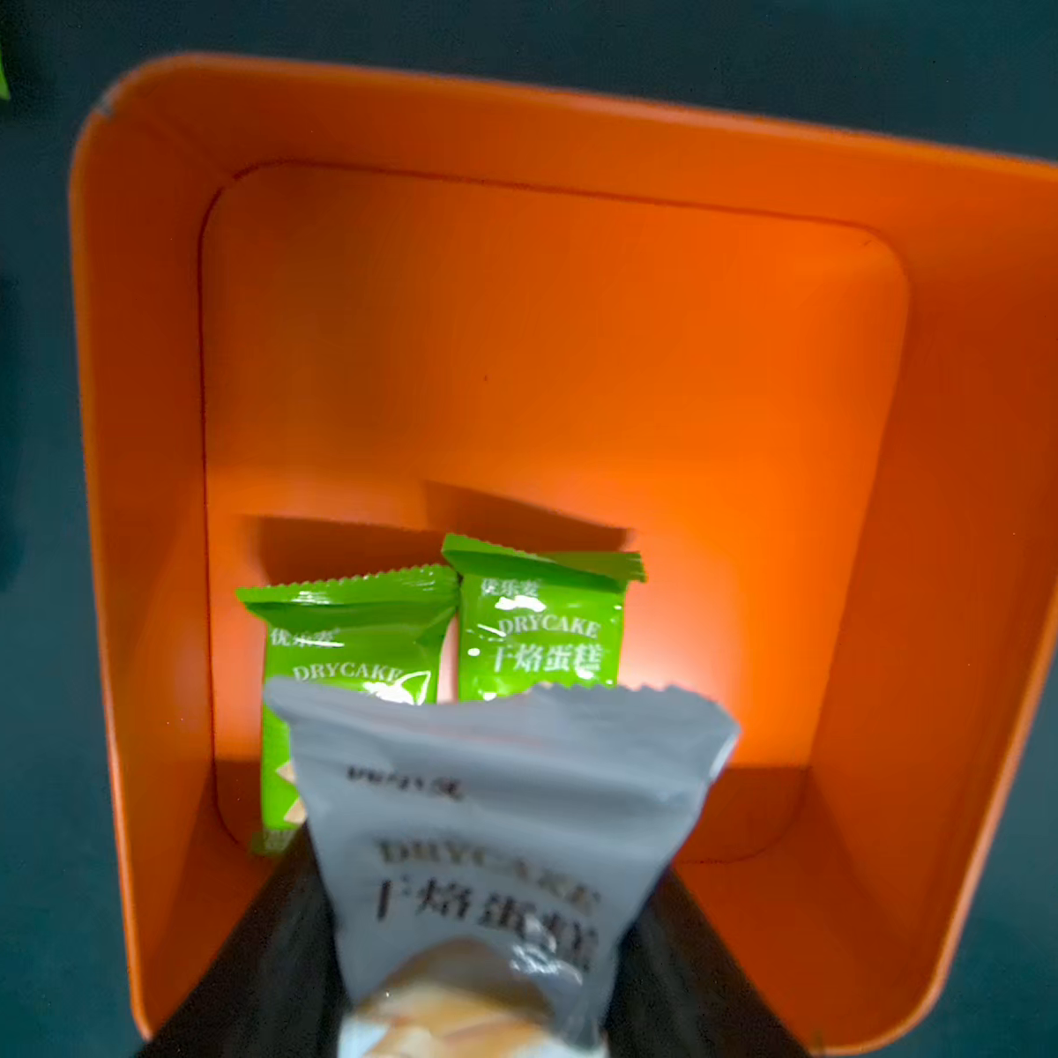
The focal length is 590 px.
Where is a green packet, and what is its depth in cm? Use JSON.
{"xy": [540, 604], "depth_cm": 15.3}
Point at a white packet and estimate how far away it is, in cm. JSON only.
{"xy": [534, 894], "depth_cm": 6.5}
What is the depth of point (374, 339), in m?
0.146
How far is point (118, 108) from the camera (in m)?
0.088
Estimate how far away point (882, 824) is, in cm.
15.9
